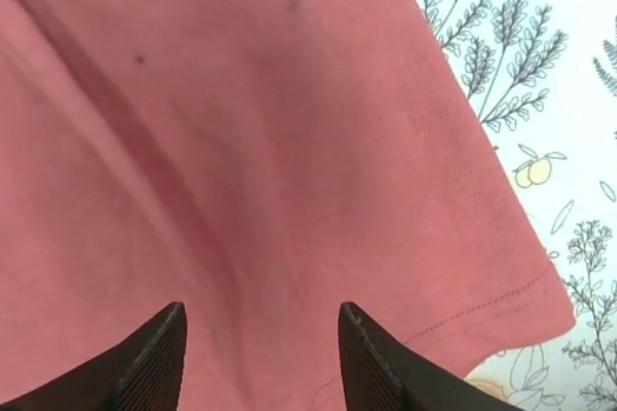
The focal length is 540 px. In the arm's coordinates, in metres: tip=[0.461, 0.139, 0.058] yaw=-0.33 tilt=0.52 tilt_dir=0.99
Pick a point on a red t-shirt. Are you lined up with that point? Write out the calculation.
Red t-shirt: pixel (104, 111)
Spot straight below the gripper: (245, 251)
Error right in the picture ≈ -0.043 m
Error up in the picture ≈ 0.050 m
Picture right, in the arm's axes = (cos(yaw), sin(yaw)) = (cos(-0.33), sin(-0.33)) = (0.946, -0.324)
Picture up, in the arm's axes = (-sin(yaw), cos(yaw)) = (0.324, 0.946)
Move = error right * picture right + error up * picture up = -0.043 * (0.946, -0.324) + 0.050 * (0.324, 0.946) = (-0.024, 0.061) m
Target = tip + move = (0.461, 0.139) + (-0.024, 0.061) = (0.437, 0.200) m
Distance to move = sqrt((-0.024)^2 + 0.061^2) = 0.066 m
Lined up (within 0.02 m)? 0.066 >= 0.02, so no
